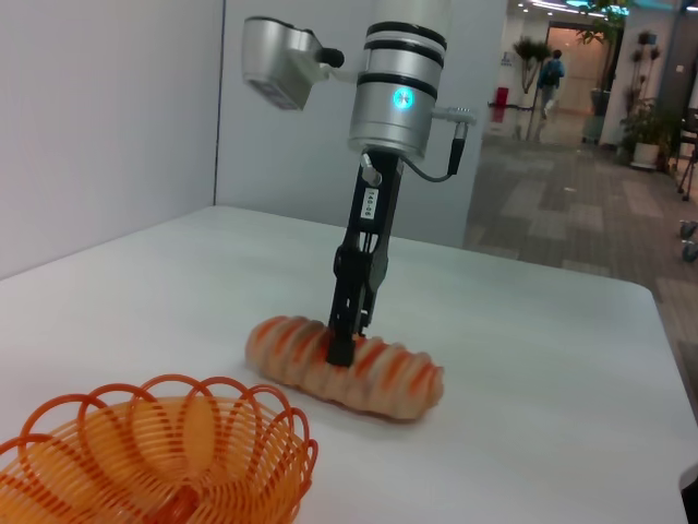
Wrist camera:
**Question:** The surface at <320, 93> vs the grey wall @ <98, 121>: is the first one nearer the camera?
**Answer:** No.

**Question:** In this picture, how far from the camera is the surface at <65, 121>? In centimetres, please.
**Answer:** 62.5

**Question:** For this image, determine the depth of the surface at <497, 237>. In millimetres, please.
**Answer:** 2785

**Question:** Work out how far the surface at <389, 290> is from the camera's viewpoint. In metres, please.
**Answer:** 0.667

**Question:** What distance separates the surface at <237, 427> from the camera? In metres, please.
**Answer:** 0.365

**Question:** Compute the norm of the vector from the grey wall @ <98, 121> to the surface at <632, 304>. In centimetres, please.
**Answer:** 57.9

